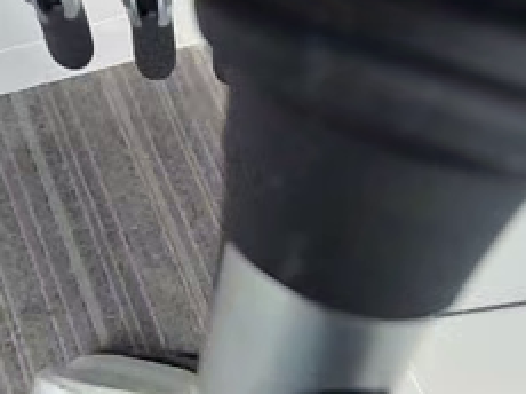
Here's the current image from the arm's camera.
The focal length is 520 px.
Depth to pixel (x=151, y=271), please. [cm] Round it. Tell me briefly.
Roughly 65 cm from the viewpoint.

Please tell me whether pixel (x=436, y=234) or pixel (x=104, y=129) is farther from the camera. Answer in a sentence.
I think pixel (x=104, y=129).

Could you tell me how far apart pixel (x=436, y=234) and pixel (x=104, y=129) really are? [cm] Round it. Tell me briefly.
Close to 65 cm.

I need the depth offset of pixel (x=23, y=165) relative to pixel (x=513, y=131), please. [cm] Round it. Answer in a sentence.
Pixel (x=23, y=165) is farther by 57 cm.

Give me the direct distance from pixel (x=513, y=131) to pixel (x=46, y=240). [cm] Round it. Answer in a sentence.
I'd say 63 cm.

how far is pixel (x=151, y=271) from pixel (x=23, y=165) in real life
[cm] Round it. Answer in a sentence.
I get 21 cm.

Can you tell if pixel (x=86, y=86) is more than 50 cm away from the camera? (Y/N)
Y

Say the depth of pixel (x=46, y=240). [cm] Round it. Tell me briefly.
Estimated at 62 cm.

